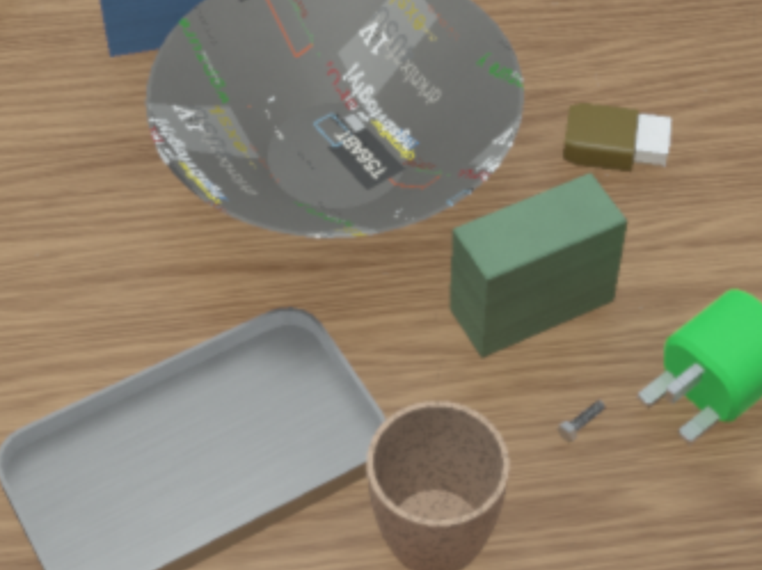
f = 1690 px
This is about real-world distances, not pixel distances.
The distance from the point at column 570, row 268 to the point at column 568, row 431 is 64 millimetres.
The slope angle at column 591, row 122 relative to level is 1 deg.
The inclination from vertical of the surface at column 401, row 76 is 48 deg.
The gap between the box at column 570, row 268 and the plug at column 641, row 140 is 49 millimetres.
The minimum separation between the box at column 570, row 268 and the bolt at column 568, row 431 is 40 millimetres.
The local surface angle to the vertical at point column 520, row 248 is 89 deg.
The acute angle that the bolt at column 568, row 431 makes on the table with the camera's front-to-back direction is 50 deg.
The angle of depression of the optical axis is 54 deg.
